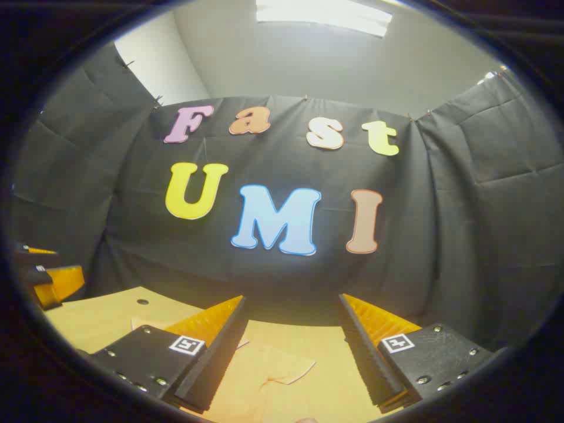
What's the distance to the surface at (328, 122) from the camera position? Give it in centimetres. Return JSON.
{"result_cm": 100.9}
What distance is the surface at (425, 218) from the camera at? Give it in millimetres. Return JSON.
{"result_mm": 720}
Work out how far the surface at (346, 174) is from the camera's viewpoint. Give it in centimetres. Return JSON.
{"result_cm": 85.1}
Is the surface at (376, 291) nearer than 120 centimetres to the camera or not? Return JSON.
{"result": true}
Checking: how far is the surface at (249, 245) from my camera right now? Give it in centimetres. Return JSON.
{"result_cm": 75.1}
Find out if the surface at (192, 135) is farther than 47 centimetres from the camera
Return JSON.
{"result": true}
